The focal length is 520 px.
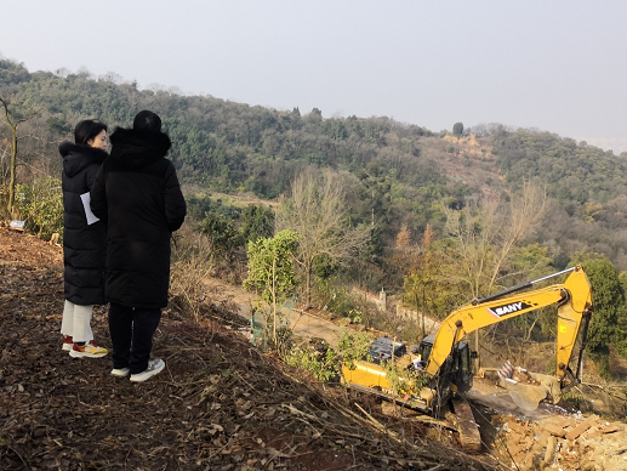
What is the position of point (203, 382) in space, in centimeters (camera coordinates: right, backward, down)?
(-75, -360, 101)

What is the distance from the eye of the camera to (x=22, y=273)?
6.80 meters

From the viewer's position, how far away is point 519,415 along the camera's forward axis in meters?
11.4

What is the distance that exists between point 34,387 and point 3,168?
1294cm

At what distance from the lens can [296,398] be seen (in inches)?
133

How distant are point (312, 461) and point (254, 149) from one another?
75748 mm

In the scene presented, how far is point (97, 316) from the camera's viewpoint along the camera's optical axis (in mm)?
5258

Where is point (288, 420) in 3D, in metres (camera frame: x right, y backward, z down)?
(-0.15, -3.05, 1.08)

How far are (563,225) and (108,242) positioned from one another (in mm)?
55434

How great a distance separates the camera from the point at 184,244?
59.1 feet

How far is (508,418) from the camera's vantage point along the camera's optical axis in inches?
409

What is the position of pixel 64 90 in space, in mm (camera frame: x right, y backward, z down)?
(-34043, -72422, -19857)

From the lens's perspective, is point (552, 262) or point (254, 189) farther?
point (254, 189)

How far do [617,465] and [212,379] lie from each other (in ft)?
22.6

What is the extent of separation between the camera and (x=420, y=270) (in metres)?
23.1

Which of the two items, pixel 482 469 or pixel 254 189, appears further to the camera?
pixel 254 189

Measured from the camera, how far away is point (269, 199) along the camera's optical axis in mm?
56915

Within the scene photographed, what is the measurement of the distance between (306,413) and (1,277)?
5071 millimetres

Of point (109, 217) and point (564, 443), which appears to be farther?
point (564, 443)

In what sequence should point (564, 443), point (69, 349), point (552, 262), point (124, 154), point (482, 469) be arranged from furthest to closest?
point (552, 262)
point (564, 443)
point (69, 349)
point (124, 154)
point (482, 469)

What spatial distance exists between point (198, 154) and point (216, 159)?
2.13m

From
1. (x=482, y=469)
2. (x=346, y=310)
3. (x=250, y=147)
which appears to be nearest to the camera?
(x=482, y=469)

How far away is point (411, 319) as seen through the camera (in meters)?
21.9
